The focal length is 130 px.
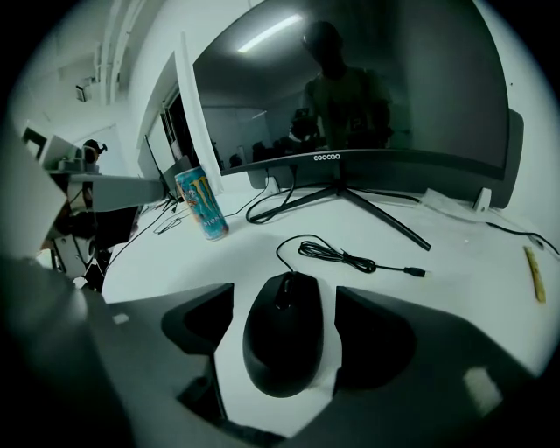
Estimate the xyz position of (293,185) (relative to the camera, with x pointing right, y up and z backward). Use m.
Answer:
(0.026, 0.076, -0.279)

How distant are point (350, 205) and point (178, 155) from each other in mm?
1701

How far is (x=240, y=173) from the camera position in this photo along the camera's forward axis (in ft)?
1.817

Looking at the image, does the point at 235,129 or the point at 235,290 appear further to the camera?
the point at 235,129

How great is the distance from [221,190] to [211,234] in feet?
1.686

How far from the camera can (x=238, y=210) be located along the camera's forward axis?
0.376 m

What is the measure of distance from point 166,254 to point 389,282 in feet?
1.374

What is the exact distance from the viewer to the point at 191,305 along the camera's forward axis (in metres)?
0.043

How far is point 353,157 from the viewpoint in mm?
175

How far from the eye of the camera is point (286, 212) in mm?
299

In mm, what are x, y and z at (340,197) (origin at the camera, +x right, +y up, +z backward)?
(144, 58, -303)

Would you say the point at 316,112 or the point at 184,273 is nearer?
the point at 316,112

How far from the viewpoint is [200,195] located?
0.695 ft

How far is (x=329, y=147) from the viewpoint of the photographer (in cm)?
18.7

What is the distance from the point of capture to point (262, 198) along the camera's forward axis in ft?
1.348

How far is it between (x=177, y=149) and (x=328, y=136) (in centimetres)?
165.9

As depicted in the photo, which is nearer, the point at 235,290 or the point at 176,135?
the point at 235,290
